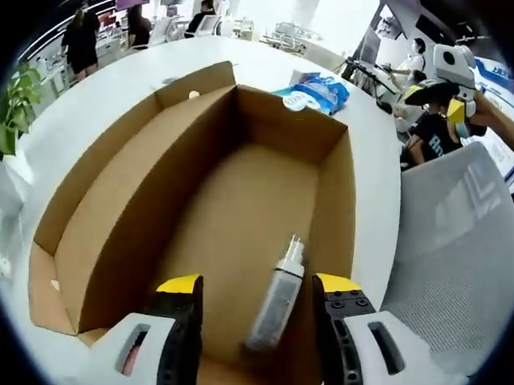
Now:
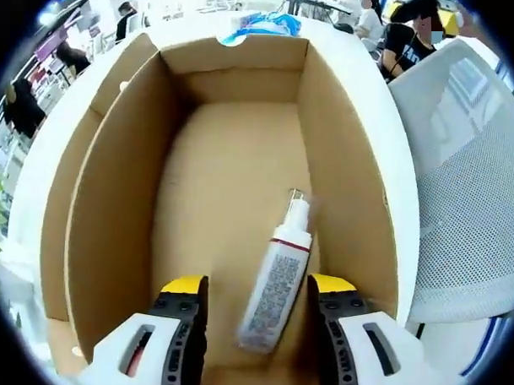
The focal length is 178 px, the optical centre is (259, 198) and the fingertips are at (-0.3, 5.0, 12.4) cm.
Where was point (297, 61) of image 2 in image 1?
[332, 138]
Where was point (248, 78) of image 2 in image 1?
[291, 136]
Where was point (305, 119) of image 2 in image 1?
[321, 184]
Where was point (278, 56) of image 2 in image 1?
[320, 130]
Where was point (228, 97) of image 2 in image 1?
[270, 143]
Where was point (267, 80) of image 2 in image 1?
[303, 143]
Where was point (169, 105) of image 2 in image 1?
[224, 132]
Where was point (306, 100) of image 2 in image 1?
[327, 171]
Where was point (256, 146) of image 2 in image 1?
[278, 191]
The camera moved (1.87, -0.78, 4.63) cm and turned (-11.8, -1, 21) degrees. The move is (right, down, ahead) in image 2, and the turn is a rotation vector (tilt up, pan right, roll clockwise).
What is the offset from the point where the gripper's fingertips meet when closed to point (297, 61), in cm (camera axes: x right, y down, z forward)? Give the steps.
Same point in image 1: (332, 138)
Lens distortion: too large to triangulate
Depth ≈ 14.0 cm
Right of the camera ≈ 3.9 cm
Down from the camera ≈ -14.1 cm
Offset = (right, down, depth) − fingertips = (3.9, -14.1, 14.0) − (-0.3, 5.0, 12.4) = (4.2, -19.1, 1.6) cm
Between the fingers? no
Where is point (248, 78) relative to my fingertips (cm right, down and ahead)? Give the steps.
Same point in image 1: (291, 136)
Lens distortion: too large to triangulate
Depth ≈ 16.2 cm
Right of the camera ≈ -1.2 cm
Down from the camera ≈ -13.1 cm
Offset = (right, down, depth) − fingertips = (-1.2, -13.1, 16.2) − (-0.3, 5.0, 12.4) = (-0.9, -18.1, 3.8) cm
Between the fingers? no
